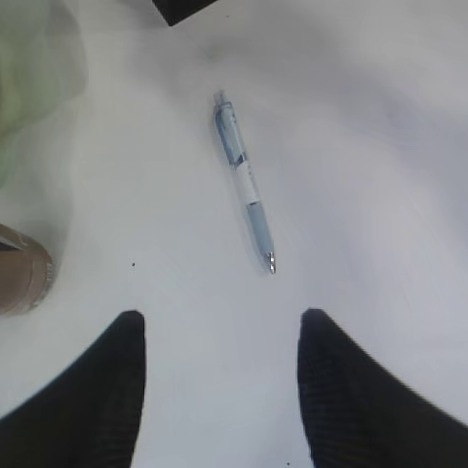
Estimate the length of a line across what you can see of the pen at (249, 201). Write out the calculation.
Physical span ≈ 14.9 cm
Edges: (217, 94), (271, 272)
Span in pixels = sqrt((271 - 217)^2 + (272 - 94)^2) = 186 px
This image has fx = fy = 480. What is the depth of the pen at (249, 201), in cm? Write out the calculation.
Distance from the camera = focal length * physical span / span in pixels = 480 * 14.9 / 186 = 38.5 cm
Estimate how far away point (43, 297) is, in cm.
33.6
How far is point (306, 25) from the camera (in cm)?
40.4
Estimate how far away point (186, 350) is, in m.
0.348
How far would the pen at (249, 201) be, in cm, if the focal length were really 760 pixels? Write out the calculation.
Distance from the camera = focal length * physical span / span in pixels = 760 * 14.9 / 186 = 60.9 cm
